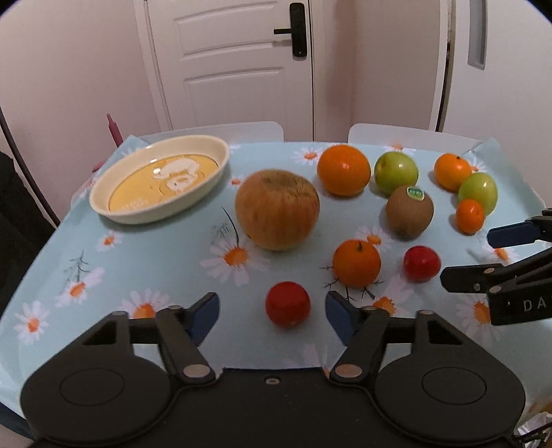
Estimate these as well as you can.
Going sideways from the right border of the picture to the small red fruit at (287, 303), would the path cross the kiwi's horizontal position? Answer: yes
Held up as a printed transparency and seen from its printed side, which side of the small red fruit at (287, 303) would the kiwi be on, left or right? Answer: right
